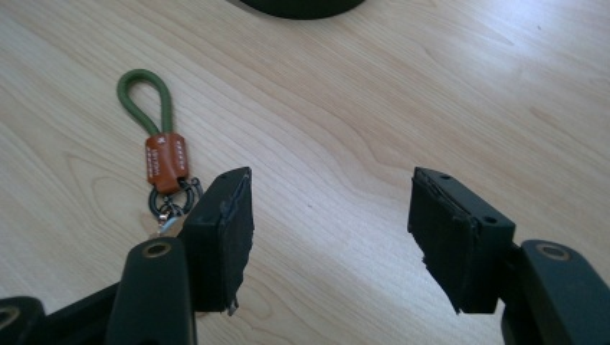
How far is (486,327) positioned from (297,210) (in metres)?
0.129

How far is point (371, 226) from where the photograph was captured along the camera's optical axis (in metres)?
0.198

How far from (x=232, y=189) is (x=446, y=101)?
0.203 metres

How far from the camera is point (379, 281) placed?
7.31 inches

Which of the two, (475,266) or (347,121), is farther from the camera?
(347,121)

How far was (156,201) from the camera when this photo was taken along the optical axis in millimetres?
196

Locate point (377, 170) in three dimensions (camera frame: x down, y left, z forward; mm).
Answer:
(-2, -50, 212)

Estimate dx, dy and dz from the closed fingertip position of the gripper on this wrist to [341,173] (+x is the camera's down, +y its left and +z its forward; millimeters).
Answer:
(-8, -17, 98)

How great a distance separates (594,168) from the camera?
0.216m

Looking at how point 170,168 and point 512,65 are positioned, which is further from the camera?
point 512,65

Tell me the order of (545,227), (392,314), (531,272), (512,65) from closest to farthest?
(531,272) < (392,314) < (545,227) < (512,65)

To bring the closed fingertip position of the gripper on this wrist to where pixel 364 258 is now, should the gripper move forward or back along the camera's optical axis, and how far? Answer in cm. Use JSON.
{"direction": "forward", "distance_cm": 7.8}

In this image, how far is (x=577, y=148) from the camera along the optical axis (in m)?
0.221

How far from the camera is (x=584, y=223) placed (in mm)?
201

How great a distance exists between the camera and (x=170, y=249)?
6.7 cm

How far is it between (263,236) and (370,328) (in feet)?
0.266

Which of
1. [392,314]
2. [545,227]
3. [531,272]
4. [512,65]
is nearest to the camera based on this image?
[531,272]

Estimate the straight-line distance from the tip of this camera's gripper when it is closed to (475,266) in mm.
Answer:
53

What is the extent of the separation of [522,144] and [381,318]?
159mm

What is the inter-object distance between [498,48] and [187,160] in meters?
0.260

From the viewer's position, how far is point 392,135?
222mm

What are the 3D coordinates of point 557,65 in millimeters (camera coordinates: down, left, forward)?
(-87, -204, 249)

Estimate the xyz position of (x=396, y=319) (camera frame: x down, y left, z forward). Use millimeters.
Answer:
(84, -53, 178)

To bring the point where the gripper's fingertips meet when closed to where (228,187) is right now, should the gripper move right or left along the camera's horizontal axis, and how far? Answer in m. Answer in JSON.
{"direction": "left", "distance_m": 0.030}

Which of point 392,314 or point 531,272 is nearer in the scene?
point 531,272

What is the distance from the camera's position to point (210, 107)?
228 millimetres

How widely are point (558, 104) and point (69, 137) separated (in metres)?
0.359
